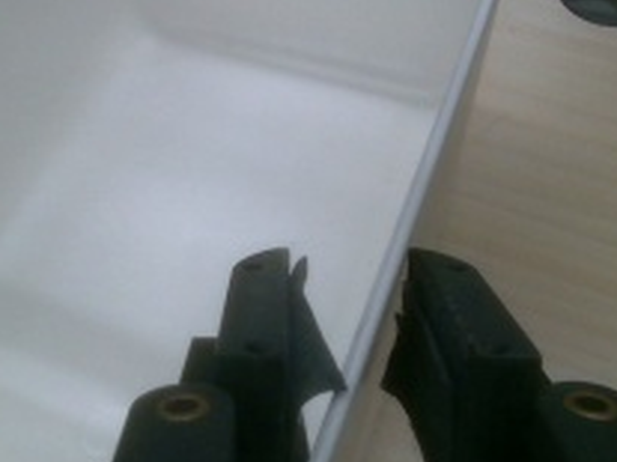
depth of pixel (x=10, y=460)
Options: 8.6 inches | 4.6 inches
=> 8.6 inches
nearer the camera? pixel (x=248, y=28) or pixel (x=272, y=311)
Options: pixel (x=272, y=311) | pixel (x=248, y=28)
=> pixel (x=272, y=311)
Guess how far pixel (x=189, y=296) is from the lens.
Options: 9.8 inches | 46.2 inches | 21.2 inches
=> 9.8 inches
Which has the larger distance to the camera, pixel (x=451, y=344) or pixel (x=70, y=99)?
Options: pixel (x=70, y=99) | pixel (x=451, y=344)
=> pixel (x=70, y=99)
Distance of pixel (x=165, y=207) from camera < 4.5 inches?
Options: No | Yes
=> No
